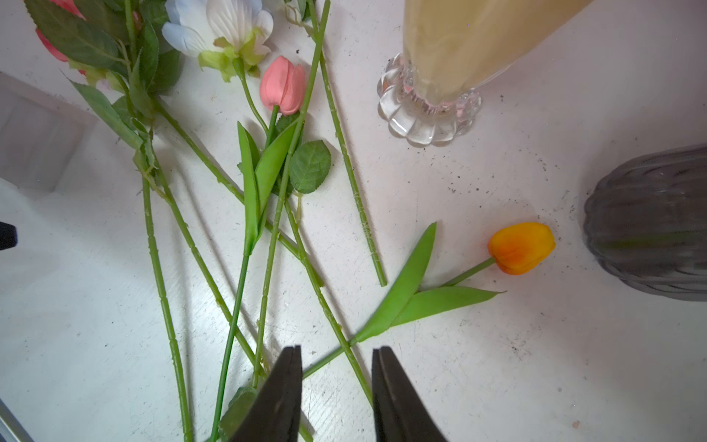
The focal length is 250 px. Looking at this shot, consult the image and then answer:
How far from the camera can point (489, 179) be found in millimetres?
224

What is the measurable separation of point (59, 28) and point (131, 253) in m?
0.171

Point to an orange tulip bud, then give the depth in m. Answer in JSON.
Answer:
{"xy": [523, 247], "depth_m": 0.189}

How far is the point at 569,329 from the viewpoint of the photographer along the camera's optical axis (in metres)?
0.208

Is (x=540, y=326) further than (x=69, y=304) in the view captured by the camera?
No

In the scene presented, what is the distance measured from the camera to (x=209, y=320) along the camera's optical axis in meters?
0.225

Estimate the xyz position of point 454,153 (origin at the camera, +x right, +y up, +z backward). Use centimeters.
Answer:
(10.5, 5.7, -22.8)

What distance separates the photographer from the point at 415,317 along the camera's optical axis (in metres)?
0.206

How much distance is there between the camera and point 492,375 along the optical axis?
207 millimetres

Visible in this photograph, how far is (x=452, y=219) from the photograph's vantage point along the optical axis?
0.222 meters

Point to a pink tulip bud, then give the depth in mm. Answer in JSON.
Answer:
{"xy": [283, 87], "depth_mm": 210}

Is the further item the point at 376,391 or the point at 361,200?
the point at 361,200

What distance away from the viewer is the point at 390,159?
0.757 feet

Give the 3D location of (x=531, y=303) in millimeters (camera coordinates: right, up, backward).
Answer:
(163, -66, -212)

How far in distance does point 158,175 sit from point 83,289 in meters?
0.128

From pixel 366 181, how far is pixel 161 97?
22.2 centimetres

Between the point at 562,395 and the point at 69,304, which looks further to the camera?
the point at 69,304

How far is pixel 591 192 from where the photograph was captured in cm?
21.7

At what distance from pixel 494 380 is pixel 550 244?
114 millimetres
